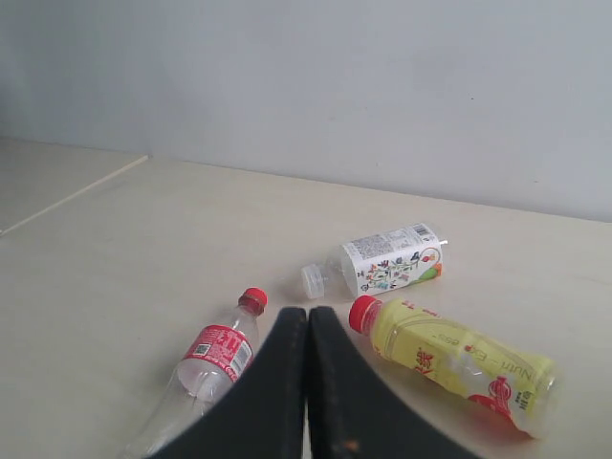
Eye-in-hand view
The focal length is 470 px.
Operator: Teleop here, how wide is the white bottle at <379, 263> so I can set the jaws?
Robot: 6.9cm
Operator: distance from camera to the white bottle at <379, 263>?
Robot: 56.0cm
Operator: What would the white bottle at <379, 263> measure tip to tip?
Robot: 17.2cm
